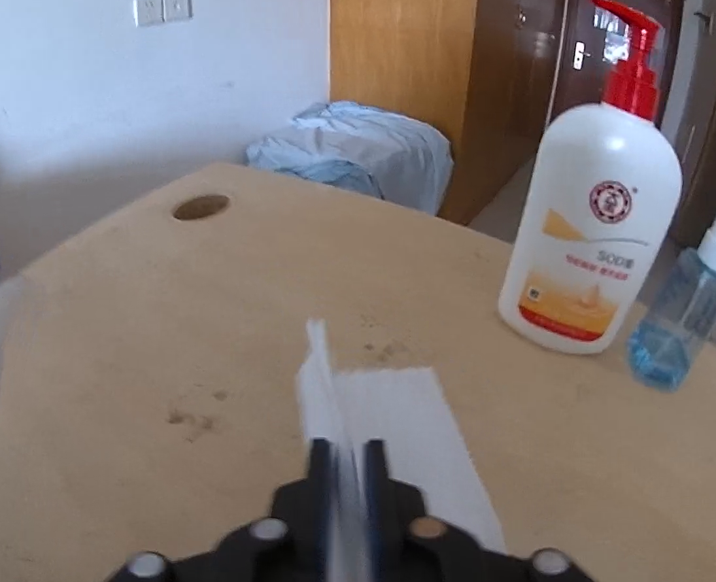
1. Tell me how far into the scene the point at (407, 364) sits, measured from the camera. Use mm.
214 mm
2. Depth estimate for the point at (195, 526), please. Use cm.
13.6 cm
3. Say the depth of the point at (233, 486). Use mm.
153 mm
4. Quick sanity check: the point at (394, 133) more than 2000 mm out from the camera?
nope
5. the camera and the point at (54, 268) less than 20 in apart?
yep
